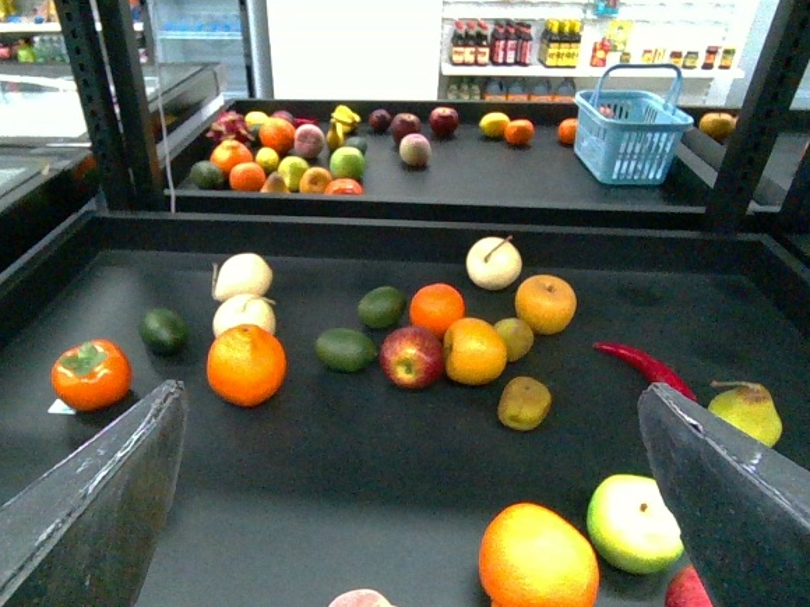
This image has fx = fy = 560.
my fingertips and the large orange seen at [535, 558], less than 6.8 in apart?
No
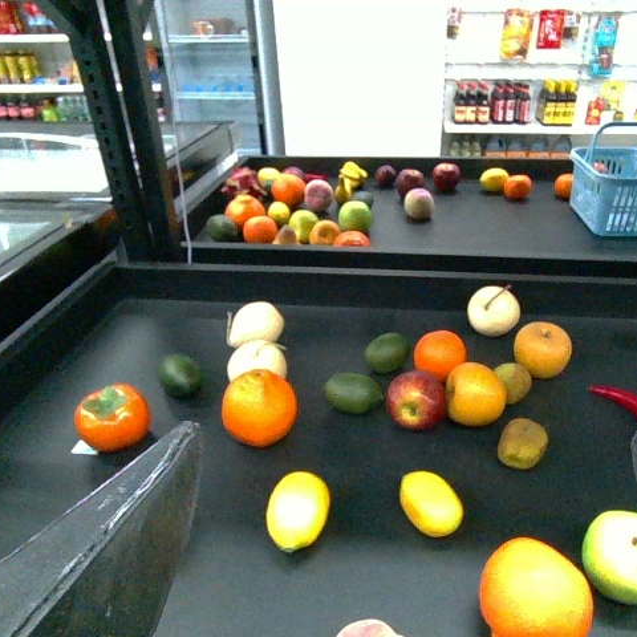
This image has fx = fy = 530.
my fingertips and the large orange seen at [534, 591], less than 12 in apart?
No
